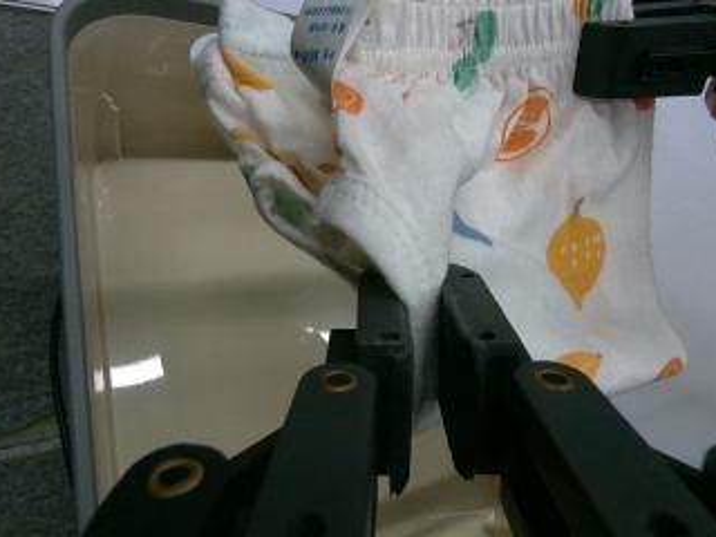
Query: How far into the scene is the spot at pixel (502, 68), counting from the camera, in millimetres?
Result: 147 mm.
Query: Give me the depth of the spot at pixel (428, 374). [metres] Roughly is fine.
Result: 0.10 m.
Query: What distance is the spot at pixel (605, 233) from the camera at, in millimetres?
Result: 173 mm.
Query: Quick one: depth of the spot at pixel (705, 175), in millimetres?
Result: 559 mm.
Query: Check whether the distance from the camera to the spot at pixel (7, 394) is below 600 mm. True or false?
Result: False.
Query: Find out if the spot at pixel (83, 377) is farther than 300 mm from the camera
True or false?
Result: False.
